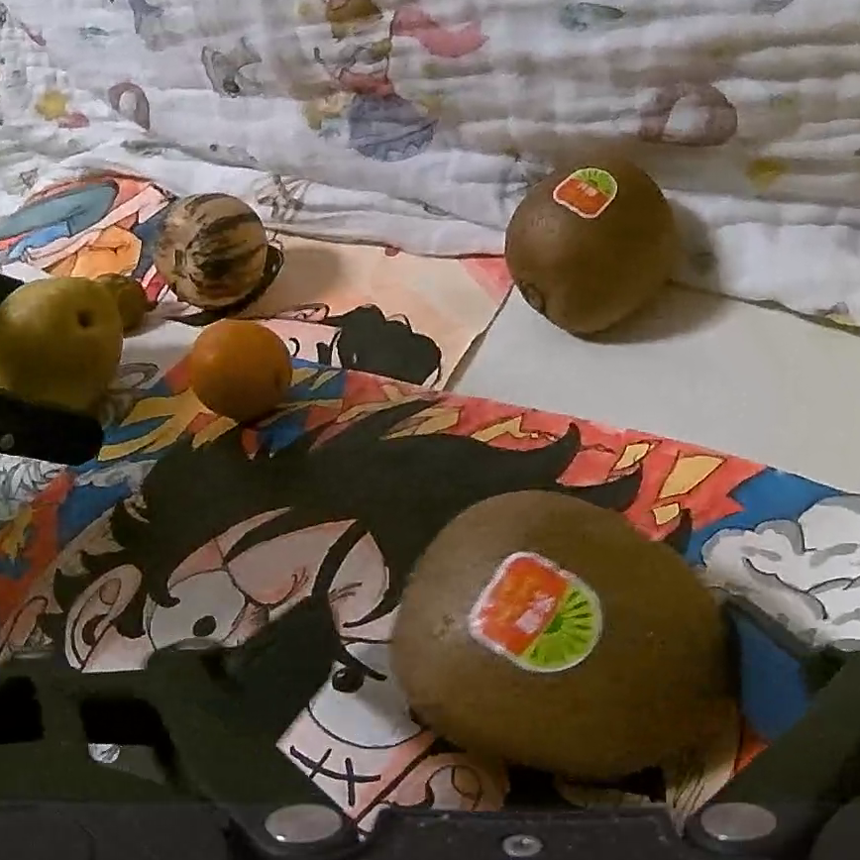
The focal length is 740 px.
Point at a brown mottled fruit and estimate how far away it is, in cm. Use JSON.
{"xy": [214, 251], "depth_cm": 27.4}
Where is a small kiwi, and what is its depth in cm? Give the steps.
Location: (589, 242)
Opposite edges: (519, 288), (666, 200)
Apparent size = √((666 - 519)² + (288 - 200)²) = 171 px
True size ≈ 6.0 cm
Distance from the camera = focal length × true size / apparent size = 740 × 6.0 / 171 = 26.0 cm
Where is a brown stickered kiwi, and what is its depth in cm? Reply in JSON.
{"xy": [577, 685], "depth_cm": 11.3}
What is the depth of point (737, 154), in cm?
24.4
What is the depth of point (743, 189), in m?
0.25
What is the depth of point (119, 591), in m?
0.19
